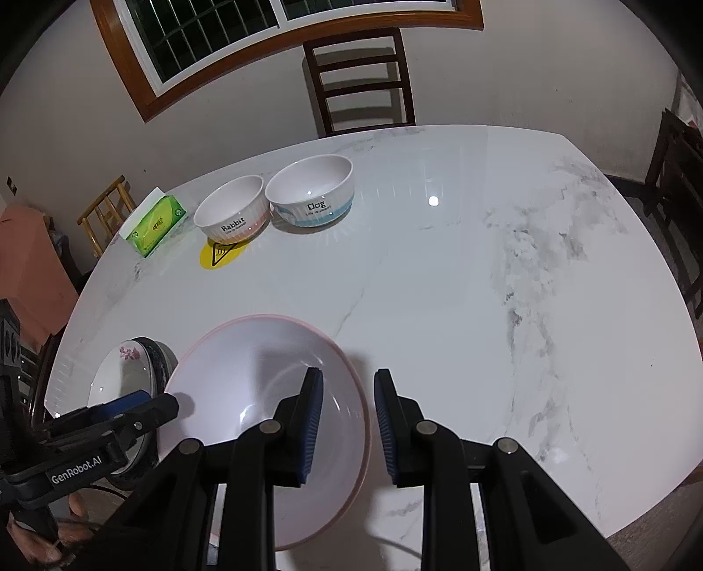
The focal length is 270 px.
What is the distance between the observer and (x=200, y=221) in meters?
0.33

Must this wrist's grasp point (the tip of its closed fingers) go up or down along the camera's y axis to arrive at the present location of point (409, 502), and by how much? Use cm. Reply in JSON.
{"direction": "down", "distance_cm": 10.9}

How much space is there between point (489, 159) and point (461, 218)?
0.602 ft

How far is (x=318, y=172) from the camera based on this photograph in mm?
347

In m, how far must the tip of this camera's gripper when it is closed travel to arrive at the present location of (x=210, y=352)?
0.12

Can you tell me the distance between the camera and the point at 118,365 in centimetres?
25.8

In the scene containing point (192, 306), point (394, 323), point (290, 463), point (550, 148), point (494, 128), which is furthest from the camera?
point (494, 128)

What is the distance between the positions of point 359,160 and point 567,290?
1.241 ft

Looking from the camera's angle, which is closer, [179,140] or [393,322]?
[393,322]

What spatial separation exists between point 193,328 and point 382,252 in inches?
9.63

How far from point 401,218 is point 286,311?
0.580 feet

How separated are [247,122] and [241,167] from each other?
2.091 feet

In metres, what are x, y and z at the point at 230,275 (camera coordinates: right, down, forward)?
(-0.153, -0.037, 0.330)

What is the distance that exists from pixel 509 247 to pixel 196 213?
412 millimetres

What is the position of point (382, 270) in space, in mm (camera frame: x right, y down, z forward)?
(37, -34, 277)

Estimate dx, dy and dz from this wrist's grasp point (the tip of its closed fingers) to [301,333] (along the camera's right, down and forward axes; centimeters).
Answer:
(-3.1, -1.7, 4.5)

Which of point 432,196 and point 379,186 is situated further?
point 379,186

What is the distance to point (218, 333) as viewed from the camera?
0.584ft

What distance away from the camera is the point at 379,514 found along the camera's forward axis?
15.5 centimetres

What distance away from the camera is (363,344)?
0.777ft

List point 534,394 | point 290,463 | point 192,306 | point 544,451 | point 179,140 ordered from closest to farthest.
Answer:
point 290,463, point 544,451, point 534,394, point 192,306, point 179,140

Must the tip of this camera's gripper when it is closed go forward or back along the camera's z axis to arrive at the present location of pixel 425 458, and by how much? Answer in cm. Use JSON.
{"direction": "back", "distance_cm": 6.2}

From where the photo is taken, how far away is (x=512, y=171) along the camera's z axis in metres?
0.33

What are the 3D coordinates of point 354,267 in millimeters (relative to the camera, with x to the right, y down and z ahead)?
(8, -39, 288)

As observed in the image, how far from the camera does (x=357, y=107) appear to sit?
89.6 cm

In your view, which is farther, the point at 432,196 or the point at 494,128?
the point at 494,128

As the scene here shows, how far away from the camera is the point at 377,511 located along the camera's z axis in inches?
6.16
